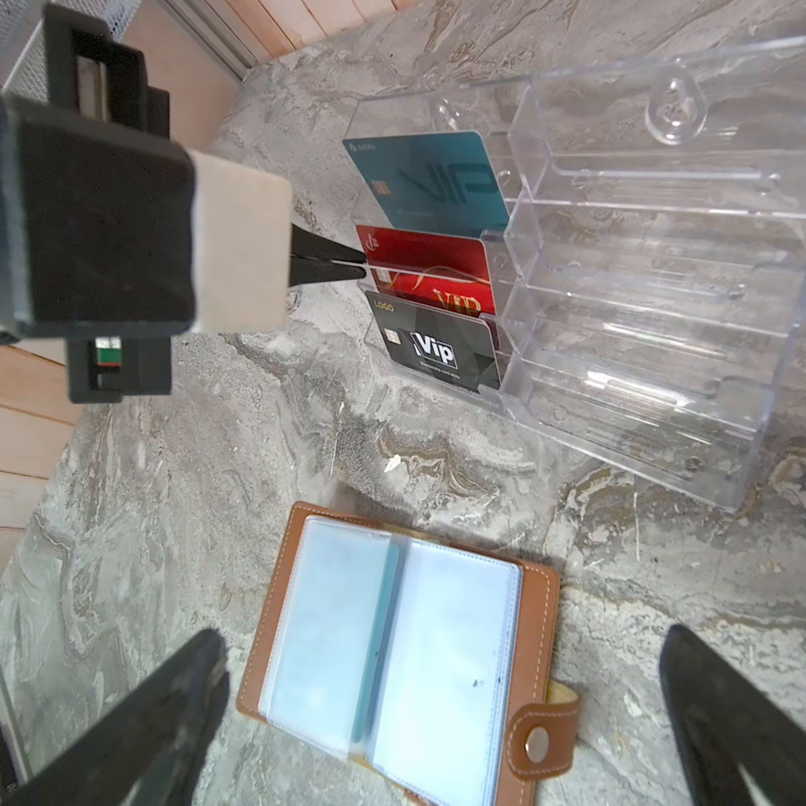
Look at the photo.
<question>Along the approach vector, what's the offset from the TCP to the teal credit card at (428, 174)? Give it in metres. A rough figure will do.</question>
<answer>Estimated 0.17 m.</answer>
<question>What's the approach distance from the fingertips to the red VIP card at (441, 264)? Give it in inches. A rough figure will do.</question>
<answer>6 in or so.</answer>
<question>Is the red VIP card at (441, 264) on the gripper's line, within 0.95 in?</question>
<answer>No.</answer>
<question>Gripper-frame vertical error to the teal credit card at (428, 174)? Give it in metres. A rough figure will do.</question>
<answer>Go 0.08 m up.</answer>
